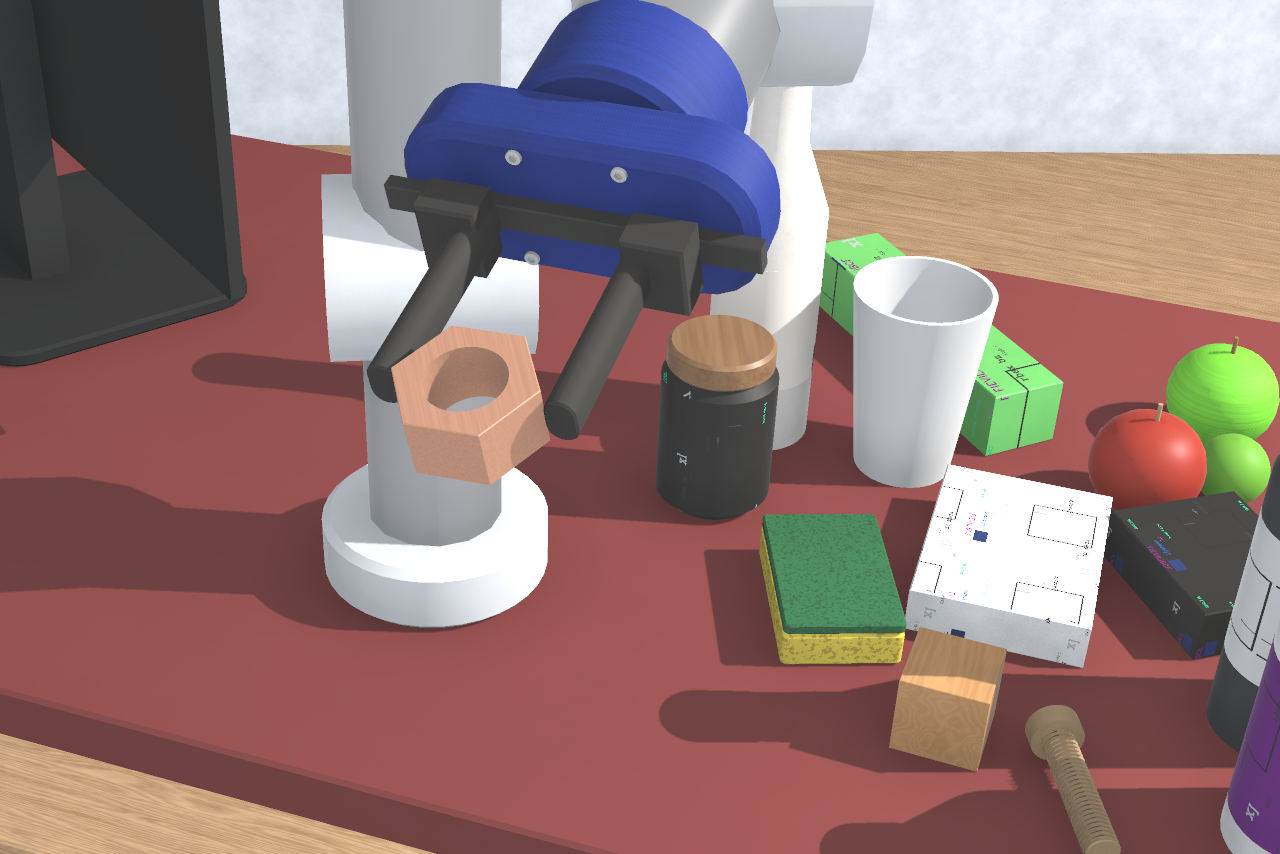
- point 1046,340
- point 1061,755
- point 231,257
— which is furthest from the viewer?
point 1046,340

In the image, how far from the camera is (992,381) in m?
1.026

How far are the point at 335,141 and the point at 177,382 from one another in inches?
91.47

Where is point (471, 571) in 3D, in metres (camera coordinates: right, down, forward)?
(-0.081, 0.069, 0.871)

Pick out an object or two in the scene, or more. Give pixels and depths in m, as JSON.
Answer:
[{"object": "nut", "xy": [475, 432], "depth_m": 0.486}, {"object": "jar", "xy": [717, 416], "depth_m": 0.928}]

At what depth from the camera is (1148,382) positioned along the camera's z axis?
1109mm

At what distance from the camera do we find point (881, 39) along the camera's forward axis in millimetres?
3278

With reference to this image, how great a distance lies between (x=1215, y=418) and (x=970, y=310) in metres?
0.157

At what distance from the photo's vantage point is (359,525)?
0.895 m

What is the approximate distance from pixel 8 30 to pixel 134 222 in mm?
184

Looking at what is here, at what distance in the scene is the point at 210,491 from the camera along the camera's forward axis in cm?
97.4

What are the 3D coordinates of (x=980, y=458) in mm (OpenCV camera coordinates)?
(193, 18, 1031)

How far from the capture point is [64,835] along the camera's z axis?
6.158 feet

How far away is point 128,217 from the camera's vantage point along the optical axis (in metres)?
1.217

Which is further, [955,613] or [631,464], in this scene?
[631,464]

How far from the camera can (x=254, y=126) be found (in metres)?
3.290

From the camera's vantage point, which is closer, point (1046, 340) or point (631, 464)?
point (631, 464)

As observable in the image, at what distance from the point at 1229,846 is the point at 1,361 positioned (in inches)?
28.58
